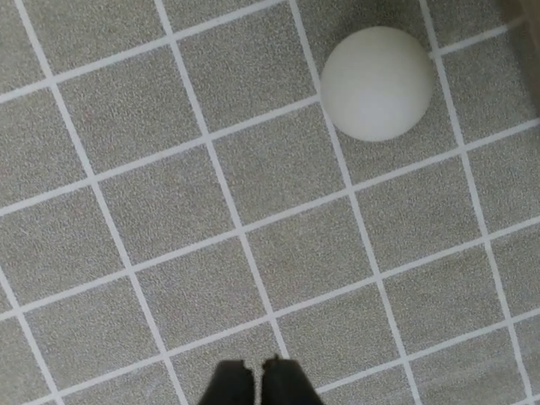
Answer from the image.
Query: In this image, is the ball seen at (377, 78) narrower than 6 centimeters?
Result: yep
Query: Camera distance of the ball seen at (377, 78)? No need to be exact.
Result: roughly 23 centimeters
